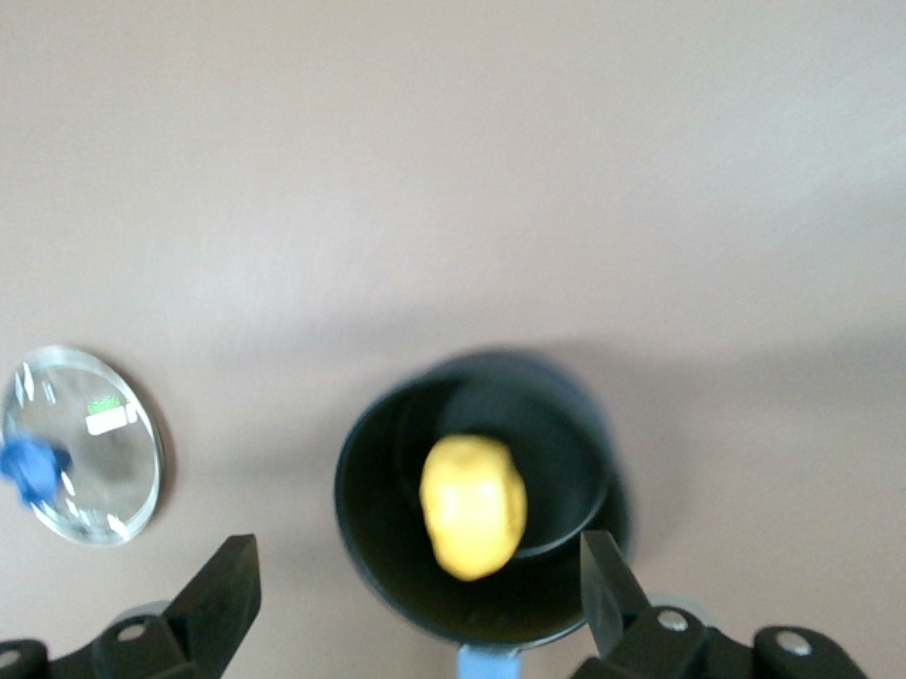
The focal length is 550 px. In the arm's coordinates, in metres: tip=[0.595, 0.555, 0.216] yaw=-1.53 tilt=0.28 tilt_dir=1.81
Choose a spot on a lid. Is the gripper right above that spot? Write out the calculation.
Lid: at (82, 451)
Spot straight below the gripper: (524, 377)
Gap right in the picture ~ -0.369 m
Gap up in the picture ~ -0.077 m
Picture right, in the arm's axes = (cos(yaw), sin(yaw)) = (cos(-1.53), sin(-1.53)) = (0.041, -0.999)
Picture up, in the arm's axes = (-sin(yaw), cos(yaw)) = (0.999, 0.041)
Move = gap right * picture right + gap up * picture up = -0.369 * (0.041, -0.999) + (-0.077) * (0.999, 0.041) = (-0.092, 0.365) m
New position = tip + move = (0.595, 0.555) + (-0.092, 0.365) = (0.503, 0.920) m
Length of the move = sqrt((-0.092)**2 + 0.365**2) = 0.376 m
Lined up (within 0.02 m)? 0.376 >= 0.02, so no
